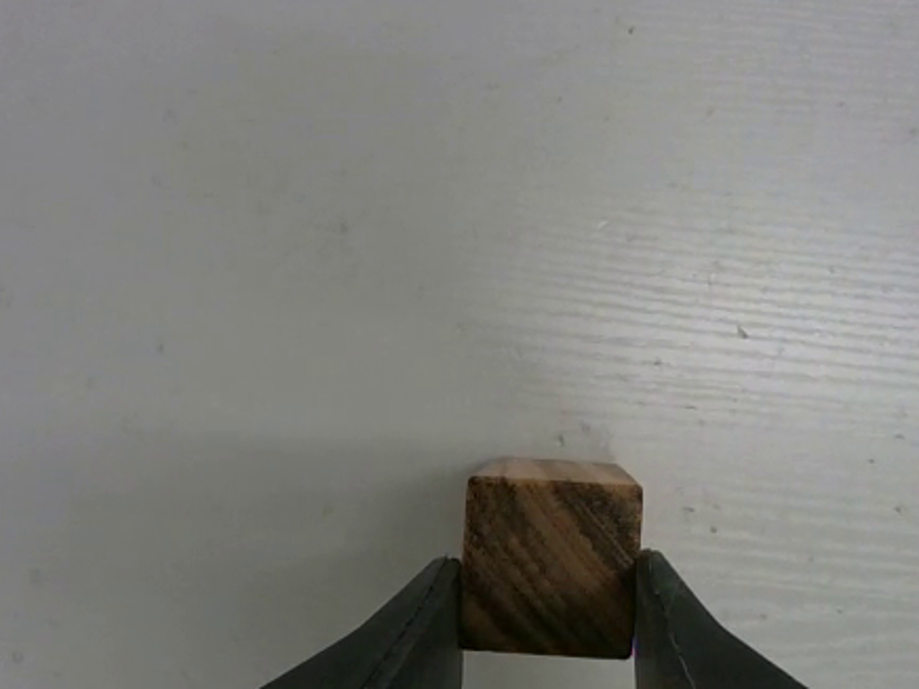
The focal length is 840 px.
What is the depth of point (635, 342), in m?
0.194
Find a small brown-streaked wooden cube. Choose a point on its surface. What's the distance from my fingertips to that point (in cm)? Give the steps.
Where the fingertips would meet: pixel (550, 573), depth ≈ 14.9 cm
Small brown-streaked wooden cube: pixel (551, 561), depth ≈ 13.5 cm
Ahead = object depth - fingertip depth = 13.5 - 14.9 = -1.4 cm
Right of the fingertips ≈ 0.1 cm
Down from the fingertips ≈ -0.4 cm
Distance = √(ahead² + right² + down²) = √((-1.4)² + 0.1² + (-0.4)²) = 1.5 cm
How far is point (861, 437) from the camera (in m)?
0.197
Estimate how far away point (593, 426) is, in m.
0.195
